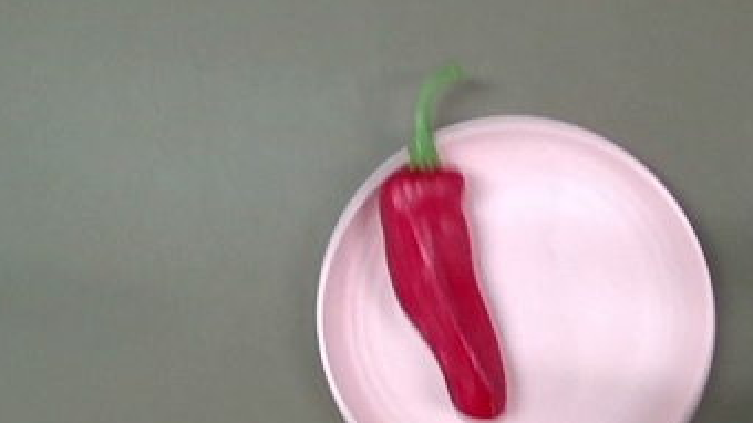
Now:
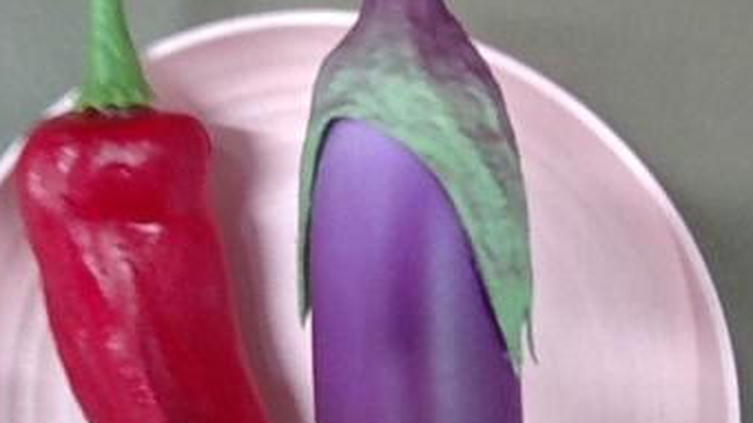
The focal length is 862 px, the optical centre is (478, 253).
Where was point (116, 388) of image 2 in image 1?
[424, 298]
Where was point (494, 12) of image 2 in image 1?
[596, 115]
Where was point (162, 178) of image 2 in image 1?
[447, 199]
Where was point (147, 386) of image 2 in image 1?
[439, 295]
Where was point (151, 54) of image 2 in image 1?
[436, 139]
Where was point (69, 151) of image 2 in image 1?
[408, 186]
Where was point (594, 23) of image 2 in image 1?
[647, 121]
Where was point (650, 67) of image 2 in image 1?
[674, 144]
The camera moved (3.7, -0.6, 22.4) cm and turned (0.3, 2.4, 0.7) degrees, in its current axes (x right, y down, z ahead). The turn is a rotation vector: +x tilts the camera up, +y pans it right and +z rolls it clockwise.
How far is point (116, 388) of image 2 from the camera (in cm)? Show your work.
Match in image 1: (424, 298)
Lens distortion: small
With the camera's turn undone = (424, 298) rotated by (-0.3, -2.4, -0.7) degrees = (388, 304)
Parallax in x = 388 - 116 = 272 px
Pixels from centre = 388 - 478 = -90 px
Depth = (focal length * move right - pixels from centre * move ahead) / parallax = (862 * 3.7 - (-90) * 22.4) / 272 = (3189.4 - (-2016)) / 272 = 5205.4 / 272 = 19.1 cm
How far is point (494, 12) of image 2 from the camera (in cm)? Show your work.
Match in image 1: (596, 115)
Lens distortion: small
With the camera's turn undone = (596, 115) rotated by (-0.3, -2.4, -0.7) degrees = (558, 119)
Parallax in y = 119 - 12 = 107 px
Pixels from centre = 119 - 253 = -134 px
Depth = (focal length * move down - pixels from centre * move ahead) / parallax = (862 * (-0.6) - (-134) * 22.4) / 107 = (-517.2 - (-3001.6)) / 107 = 2484.4 / 107 = 23.2 cm
